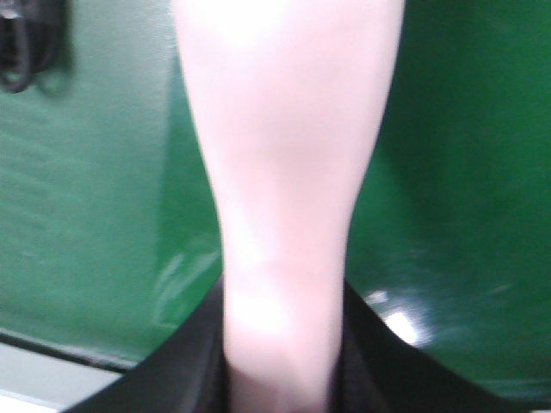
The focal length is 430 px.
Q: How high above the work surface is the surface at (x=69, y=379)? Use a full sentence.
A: Measured up from the work surface, the surface at (x=69, y=379) is at 22 millimeters.
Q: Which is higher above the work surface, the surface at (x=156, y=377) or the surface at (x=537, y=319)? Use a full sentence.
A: Of the surface at (x=156, y=377) and the surface at (x=537, y=319), the surface at (x=156, y=377) is higher.
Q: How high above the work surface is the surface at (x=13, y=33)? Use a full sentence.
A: Measured up from the work surface, the surface at (x=13, y=33) is at 17 millimeters.
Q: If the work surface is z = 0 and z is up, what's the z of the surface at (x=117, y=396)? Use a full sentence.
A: The surface at (x=117, y=396) is 146 millimeters above the work surface.
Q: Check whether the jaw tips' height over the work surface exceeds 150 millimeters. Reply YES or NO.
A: NO
